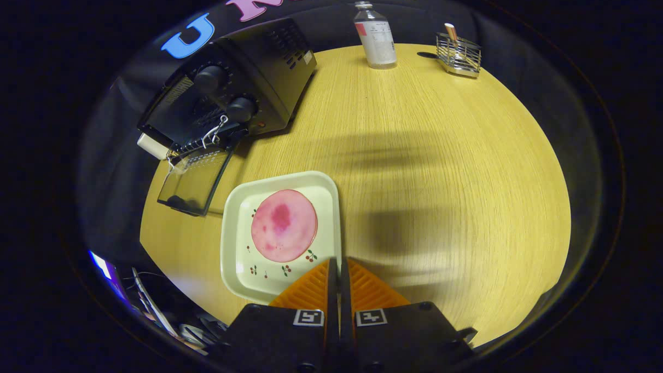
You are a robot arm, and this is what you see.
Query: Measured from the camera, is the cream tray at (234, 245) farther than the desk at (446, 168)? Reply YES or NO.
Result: YES
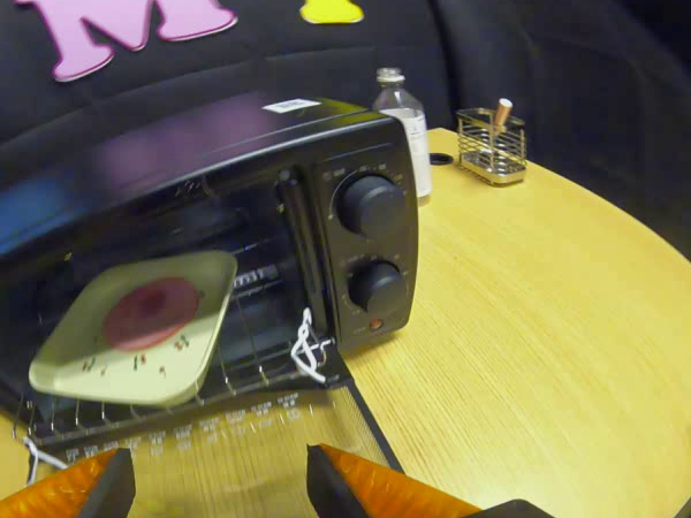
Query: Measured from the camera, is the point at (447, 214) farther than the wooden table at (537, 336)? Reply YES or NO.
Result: YES
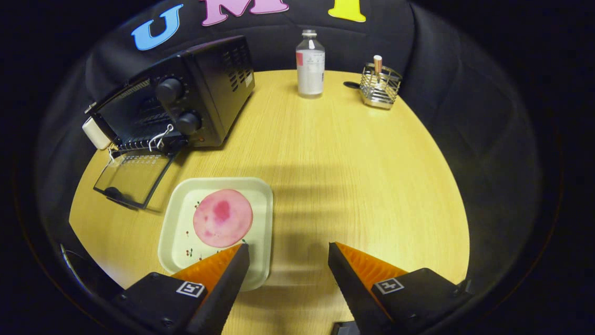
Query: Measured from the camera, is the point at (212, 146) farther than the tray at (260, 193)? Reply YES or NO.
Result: YES
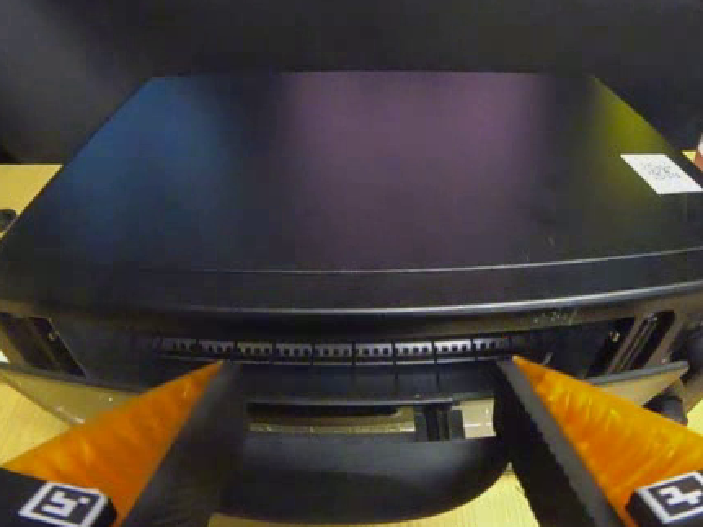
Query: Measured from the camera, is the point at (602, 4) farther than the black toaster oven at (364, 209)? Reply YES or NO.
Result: YES
